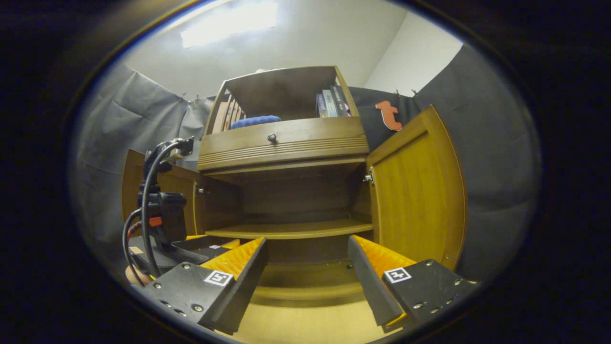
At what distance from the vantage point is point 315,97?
83.2cm

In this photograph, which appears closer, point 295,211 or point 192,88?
point 295,211

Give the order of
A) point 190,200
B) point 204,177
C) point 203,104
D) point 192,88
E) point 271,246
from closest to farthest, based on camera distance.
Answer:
point 190,200, point 204,177, point 271,246, point 203,104, point 192,88

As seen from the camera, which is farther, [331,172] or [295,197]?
[295,197]

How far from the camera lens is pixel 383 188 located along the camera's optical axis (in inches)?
14.32

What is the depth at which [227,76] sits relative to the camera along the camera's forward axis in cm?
174.4

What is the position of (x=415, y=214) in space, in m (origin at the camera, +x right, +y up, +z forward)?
(0.207, -0.083, 0.230)

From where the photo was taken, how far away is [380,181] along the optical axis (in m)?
0.377

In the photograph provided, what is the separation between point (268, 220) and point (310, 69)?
0.937m

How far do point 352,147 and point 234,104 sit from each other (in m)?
0.738

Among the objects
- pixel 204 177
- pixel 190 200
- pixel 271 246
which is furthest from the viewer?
pixel 271 246

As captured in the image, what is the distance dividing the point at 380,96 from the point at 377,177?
106.4 centimetres

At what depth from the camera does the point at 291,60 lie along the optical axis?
5.646ft

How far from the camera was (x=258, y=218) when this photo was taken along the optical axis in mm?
764

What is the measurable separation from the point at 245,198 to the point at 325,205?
1.403 ft

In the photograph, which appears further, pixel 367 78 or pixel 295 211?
pixel 367 78

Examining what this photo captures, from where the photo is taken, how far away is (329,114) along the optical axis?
0.609 m

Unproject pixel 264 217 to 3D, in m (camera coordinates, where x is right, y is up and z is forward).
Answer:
(-0.220, -0.252, 0.767)

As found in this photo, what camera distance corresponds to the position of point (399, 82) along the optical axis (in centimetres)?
134.8

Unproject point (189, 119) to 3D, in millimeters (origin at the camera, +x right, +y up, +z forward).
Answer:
(-855, 465, 813)

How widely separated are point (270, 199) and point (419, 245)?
70.2 cm

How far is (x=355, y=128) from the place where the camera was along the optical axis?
1.502 ft

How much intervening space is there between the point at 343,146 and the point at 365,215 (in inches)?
11.30
